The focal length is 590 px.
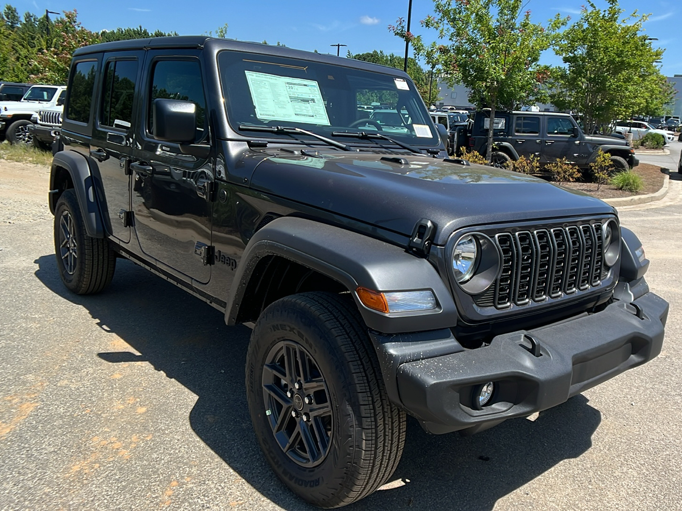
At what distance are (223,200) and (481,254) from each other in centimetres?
151

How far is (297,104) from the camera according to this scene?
3556 mm

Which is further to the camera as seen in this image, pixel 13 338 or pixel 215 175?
pixel 13 338

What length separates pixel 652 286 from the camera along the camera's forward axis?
607 centimetres

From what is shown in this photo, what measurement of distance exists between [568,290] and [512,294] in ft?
1.34

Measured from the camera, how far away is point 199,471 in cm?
278

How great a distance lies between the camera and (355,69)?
156 inches

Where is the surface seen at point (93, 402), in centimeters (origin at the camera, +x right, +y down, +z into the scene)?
(-140, 83, 338)

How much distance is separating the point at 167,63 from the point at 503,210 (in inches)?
96.3

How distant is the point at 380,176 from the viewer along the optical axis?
2.77 m

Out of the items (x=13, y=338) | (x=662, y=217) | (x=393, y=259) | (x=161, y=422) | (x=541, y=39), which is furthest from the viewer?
(x=541, y=39)

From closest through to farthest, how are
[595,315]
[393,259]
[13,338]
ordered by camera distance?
[393,259] < [595,315] < [13,338]

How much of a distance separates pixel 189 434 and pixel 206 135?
1616mm

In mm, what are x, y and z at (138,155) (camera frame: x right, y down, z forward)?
(-1340, -661, 3958)

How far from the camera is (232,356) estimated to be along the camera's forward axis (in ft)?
13.2

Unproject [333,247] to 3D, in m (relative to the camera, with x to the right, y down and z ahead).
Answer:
(-0.03, -0.03, 2.34)

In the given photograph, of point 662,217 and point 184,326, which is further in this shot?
point 662,217

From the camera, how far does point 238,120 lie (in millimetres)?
3290

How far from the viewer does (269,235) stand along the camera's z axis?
263cm

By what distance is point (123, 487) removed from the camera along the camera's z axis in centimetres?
265

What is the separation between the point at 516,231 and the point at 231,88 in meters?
1.84

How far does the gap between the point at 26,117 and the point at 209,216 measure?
15978 mm

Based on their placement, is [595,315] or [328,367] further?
[595,315]
